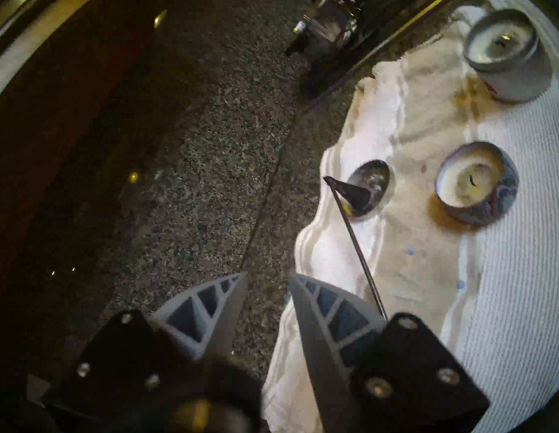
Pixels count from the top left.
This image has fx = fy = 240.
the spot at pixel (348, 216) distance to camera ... 12.3 inches
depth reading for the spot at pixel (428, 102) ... 10.9 inches
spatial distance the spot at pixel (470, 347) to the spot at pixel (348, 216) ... 7.7 inches
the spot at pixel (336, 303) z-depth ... 3.8 inches
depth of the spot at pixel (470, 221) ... 6.8 inches
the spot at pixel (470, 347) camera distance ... 5.6 inches
